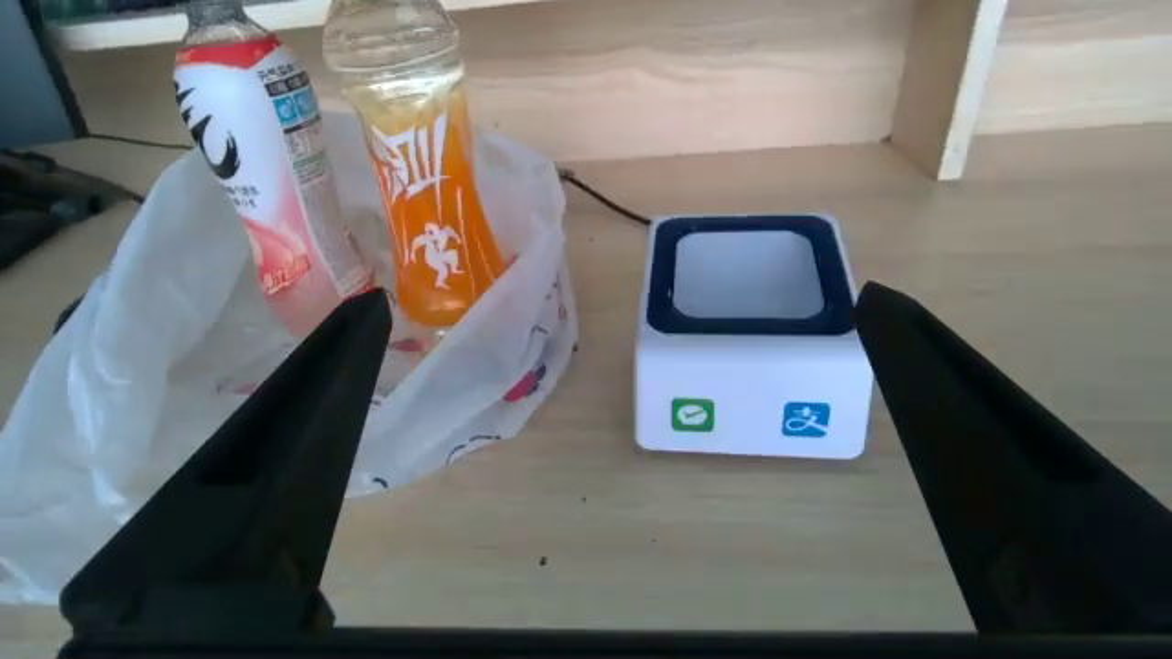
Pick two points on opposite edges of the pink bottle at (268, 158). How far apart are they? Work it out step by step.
Actual size: about 6.0 cm
Opposite edges: (221, 181), (321, 135)
Size in pixels = sqrt((321 - 221)^2 + (181 - 135)^2) = 110 px
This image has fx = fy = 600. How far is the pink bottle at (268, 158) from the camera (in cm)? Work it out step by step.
Depth = focal length * actual size / size in pixels = 600 * 6.0 / 110 = 32.7 cm
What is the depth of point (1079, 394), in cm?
30.5
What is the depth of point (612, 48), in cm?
57.4
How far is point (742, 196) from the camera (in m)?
0.532
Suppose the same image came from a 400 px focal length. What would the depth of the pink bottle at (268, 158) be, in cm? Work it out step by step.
Depth = focal length * actual size / size in pixels = 400 * 6.0 / 110 = 21.8 cm
